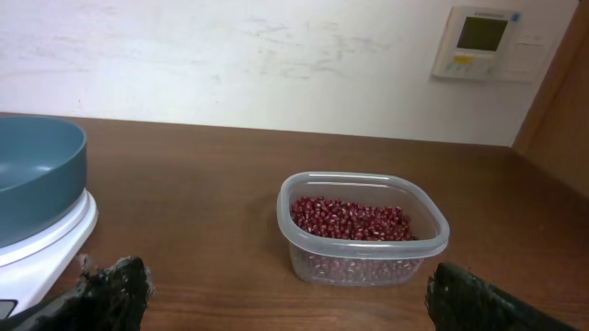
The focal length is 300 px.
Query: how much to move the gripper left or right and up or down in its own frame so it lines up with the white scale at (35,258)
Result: left by 22.9 cm; down by 11.4 cm
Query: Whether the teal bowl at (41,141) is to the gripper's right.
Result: nope
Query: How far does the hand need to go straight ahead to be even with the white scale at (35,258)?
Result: 13.1 cm
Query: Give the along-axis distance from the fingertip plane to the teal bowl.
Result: 24.1 cm
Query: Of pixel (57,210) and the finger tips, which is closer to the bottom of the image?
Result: the finger tips
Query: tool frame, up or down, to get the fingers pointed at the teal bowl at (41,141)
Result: down
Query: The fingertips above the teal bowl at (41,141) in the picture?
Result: nope
